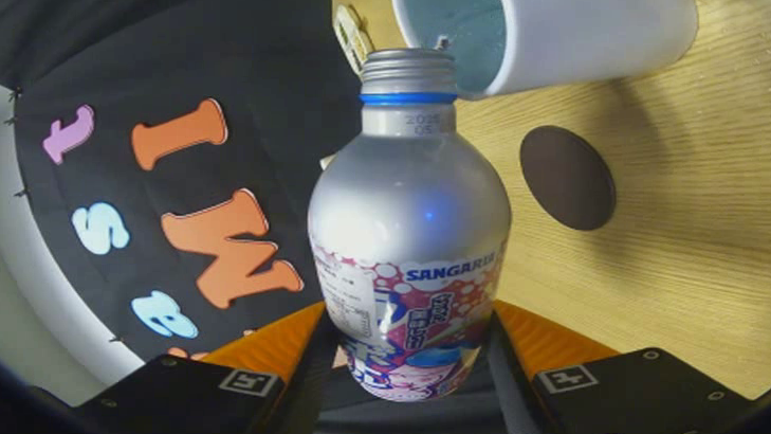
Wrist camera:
Input: How wide do my fingers need to spread to hold the bottle @ (410,209), in cm?
Output: 5.8cm
Input: What is the depth value of the bottle @ (410,209), in cm?
Output: 8.6cm
